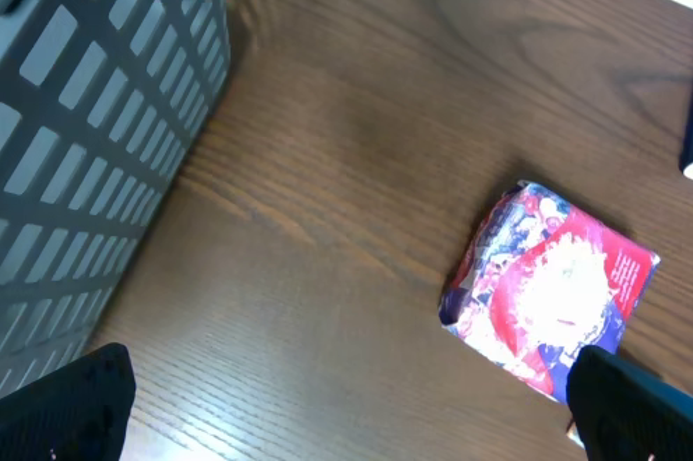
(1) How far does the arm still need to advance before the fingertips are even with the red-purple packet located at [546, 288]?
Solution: 19 cm
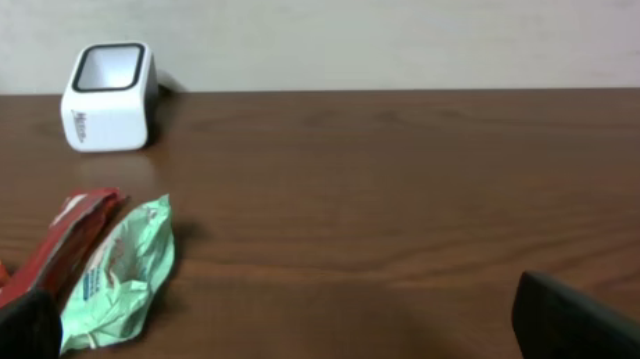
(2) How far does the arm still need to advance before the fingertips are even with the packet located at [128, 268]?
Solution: 16 cm
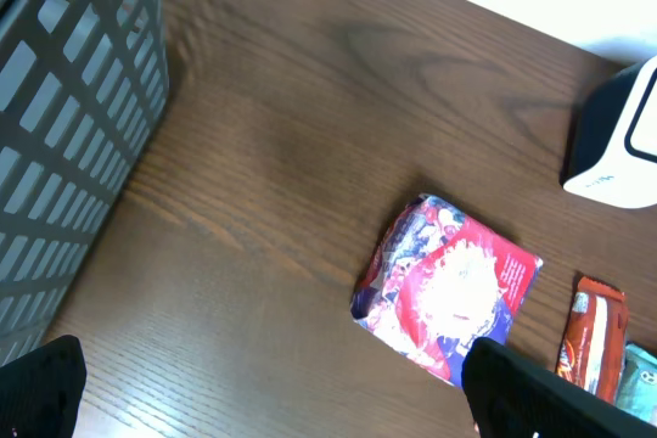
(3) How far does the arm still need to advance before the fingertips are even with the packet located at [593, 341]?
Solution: 21 cm
